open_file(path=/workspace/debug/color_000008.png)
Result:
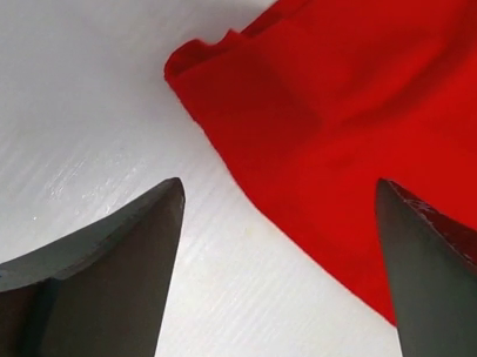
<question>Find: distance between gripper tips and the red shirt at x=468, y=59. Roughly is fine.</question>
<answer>Around 0.11 meters to the red shirt at x=468, y=59.</answer>
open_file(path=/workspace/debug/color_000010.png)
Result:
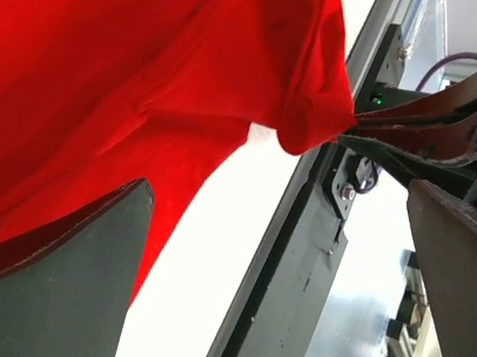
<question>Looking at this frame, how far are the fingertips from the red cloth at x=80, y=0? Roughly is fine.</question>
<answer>Around 0.09 meters, I'd say.</answer>
